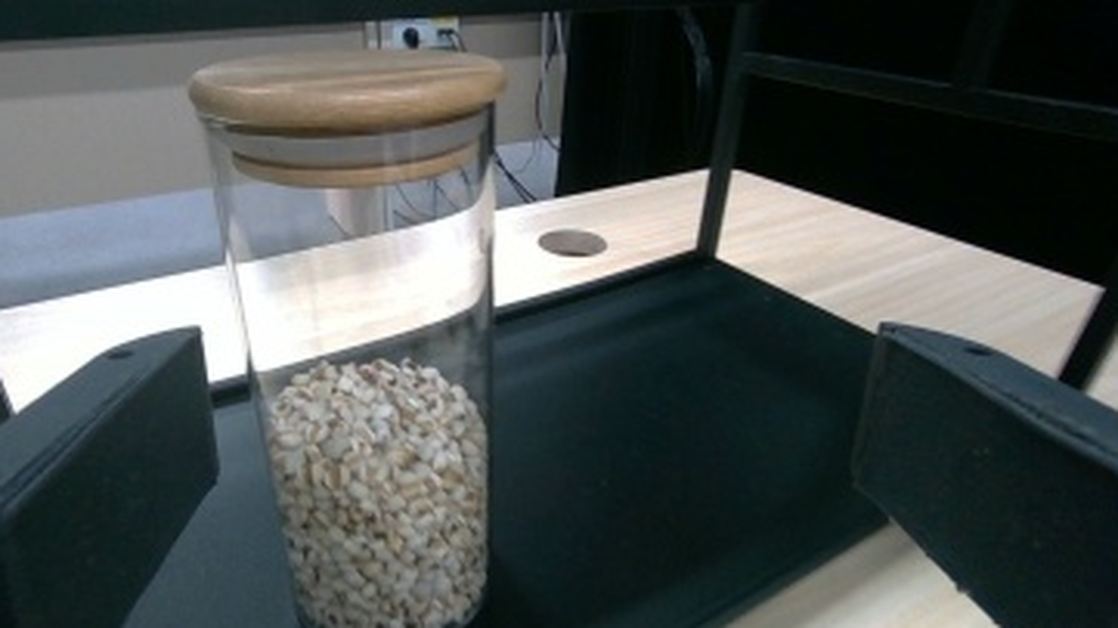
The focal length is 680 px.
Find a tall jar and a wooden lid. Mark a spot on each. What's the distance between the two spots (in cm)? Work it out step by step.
Tall jar: at (351, 134), depth: about 12.9 cm
Wooden lid: at (326, 94), depth: about 12.7 cm
Offset across the image: about 0.8 cm
Depth offset = 12.9 - 12.7 = 0.2 cm
Distance = sqrt(offset across the image^2 + depth offset^2) = sqrt(0.8^2 + 0.2^2) = 0.8 cm
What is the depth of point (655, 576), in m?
0.225
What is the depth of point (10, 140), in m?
1.533
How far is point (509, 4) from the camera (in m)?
0.292
